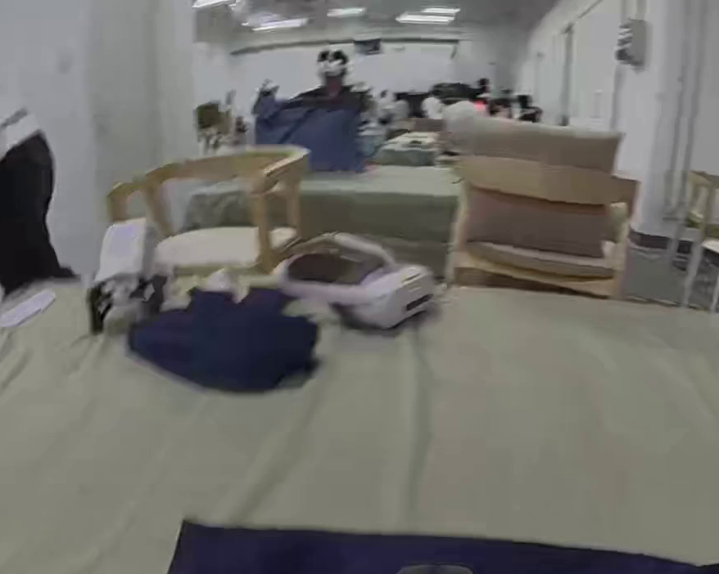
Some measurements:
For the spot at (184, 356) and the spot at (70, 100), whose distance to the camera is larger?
spot at (70, 100)
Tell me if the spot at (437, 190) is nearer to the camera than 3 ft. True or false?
False
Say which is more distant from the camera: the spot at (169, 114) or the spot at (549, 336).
spot at (169, 114)
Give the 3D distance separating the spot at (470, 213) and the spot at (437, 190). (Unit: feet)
2.1
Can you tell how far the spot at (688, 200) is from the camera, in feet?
9.6
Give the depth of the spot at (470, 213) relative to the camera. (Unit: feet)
4.6
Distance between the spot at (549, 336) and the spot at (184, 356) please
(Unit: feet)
1.9
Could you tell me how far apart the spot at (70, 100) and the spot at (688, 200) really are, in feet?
13.5
